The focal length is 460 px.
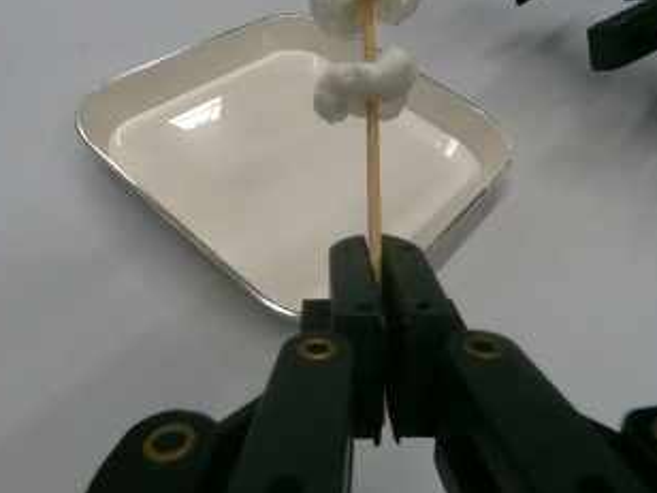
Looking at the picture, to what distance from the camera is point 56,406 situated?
134mm

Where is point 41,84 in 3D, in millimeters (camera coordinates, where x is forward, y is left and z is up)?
(217, 137, 77)

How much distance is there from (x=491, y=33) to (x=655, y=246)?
185 mm

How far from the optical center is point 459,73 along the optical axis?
0.280 meters

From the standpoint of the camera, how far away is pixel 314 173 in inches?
8.09

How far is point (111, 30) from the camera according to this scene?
0.252m

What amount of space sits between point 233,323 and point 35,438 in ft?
0.214

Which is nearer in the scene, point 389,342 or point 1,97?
point 389,342

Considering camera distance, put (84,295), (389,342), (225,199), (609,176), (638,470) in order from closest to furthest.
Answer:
(638,470) → (389,342) → (84,295) → (225,199) → (609,176)

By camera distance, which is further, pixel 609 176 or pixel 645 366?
pixel 609 176

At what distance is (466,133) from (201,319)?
0.157 m

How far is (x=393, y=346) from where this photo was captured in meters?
0.081

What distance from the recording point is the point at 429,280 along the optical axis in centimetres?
8.5

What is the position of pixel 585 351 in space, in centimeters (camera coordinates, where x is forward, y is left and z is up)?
(17.5, -9.7, -3.9)

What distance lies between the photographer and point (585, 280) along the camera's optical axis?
19.6 cm

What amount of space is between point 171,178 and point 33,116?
7.4cm

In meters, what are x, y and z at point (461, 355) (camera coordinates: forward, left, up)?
(0.067, -0.019, -0.016)

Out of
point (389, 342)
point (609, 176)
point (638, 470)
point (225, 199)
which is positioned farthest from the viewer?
point (609, 176)

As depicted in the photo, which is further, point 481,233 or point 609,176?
point 609,176

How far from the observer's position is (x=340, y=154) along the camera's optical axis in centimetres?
21.6

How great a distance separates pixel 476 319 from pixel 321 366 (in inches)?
4.89

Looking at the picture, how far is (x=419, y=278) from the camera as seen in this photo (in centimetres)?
8.6
